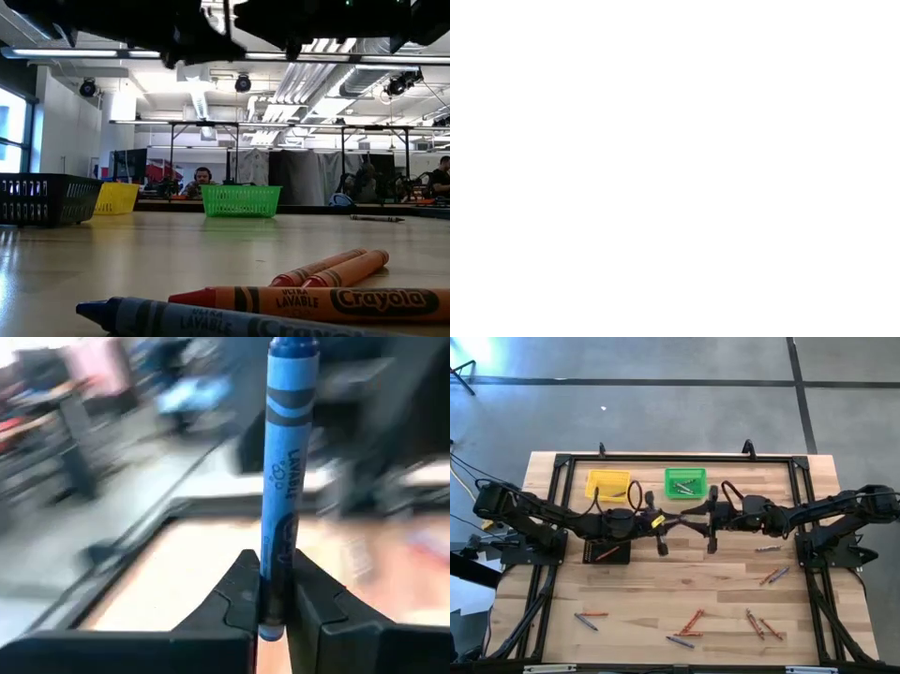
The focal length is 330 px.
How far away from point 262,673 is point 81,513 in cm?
321.9

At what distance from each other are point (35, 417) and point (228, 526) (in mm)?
3858

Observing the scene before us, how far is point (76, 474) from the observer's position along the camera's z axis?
3394 millimetres

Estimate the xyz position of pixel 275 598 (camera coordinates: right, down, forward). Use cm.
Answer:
(1.3, 2.4, 8.5)

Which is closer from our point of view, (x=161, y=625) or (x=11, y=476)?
(x=161, y=625)

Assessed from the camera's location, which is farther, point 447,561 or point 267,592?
point 447,561

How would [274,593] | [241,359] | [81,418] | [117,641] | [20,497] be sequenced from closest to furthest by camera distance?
[117,641], [274,593], [241,359], [20,497], [81,418]

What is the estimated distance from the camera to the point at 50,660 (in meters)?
0.035

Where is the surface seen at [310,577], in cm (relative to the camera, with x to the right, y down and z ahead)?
(2.1, 1.8, 8.0)

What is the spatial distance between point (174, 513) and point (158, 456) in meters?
3.901

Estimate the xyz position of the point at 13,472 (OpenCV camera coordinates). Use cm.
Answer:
(-215.1, -33.6, 341.1)

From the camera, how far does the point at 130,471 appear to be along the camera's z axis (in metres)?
4.128

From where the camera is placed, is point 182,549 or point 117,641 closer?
point 117,641

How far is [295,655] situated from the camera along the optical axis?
0.073m

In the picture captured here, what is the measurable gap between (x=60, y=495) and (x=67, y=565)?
1655 mm

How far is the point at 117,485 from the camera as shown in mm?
3766

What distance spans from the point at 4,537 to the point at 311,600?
368.0 centimetres

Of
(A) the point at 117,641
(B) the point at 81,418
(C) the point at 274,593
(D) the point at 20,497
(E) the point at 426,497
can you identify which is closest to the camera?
(A) the point at 117,641

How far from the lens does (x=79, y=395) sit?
412.5 centimetres

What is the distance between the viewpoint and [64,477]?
11.099 ft

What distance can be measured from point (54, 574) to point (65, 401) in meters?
2.439

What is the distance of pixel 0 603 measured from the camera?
2.140 metres

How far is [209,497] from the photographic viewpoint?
684mm
